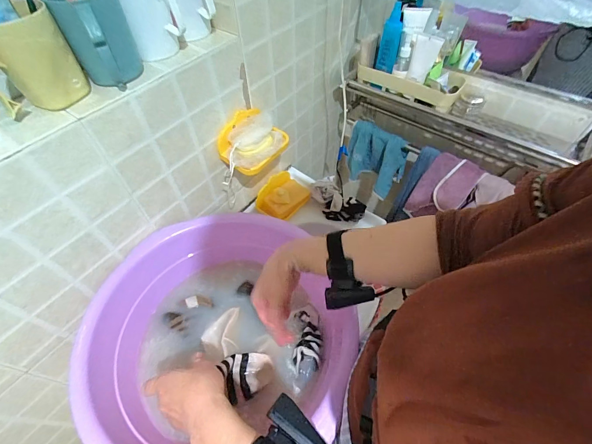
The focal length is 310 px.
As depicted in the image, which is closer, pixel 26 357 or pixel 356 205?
pixel 26 357

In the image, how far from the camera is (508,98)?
70.8 cm

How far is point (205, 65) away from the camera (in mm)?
509

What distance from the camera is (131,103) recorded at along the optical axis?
1.444 feet

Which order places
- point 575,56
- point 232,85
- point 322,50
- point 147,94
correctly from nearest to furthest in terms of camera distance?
1. point 147,94
2. point 232,85
3. point 322,50
4. point 575,56

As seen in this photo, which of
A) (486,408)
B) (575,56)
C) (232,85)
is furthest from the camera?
(575,56)

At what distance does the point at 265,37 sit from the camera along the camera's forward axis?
0.579 meters

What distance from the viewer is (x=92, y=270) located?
52.3cm

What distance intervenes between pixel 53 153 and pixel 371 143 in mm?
733

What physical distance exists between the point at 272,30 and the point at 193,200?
14.37 inches

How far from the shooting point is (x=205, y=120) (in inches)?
21.97

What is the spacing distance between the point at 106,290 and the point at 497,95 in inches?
35.83

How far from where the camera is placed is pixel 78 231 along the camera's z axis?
46.9 centimetres

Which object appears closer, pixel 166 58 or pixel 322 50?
pixel 166 58

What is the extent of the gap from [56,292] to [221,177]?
35.1 cm

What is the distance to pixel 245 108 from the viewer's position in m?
0.625

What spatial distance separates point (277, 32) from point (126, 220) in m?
0.454

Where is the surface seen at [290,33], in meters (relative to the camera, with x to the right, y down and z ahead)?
(-0.012, -0.388, 0.632)

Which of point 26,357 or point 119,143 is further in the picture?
point 26,357

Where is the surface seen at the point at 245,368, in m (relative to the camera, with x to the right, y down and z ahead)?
(-0.087, 0.254, 0.533)

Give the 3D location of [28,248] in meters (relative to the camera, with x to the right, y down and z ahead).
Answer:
(-0.370, 0.037, 0.425)

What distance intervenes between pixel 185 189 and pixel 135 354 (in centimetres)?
31.3

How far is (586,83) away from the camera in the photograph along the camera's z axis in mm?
937
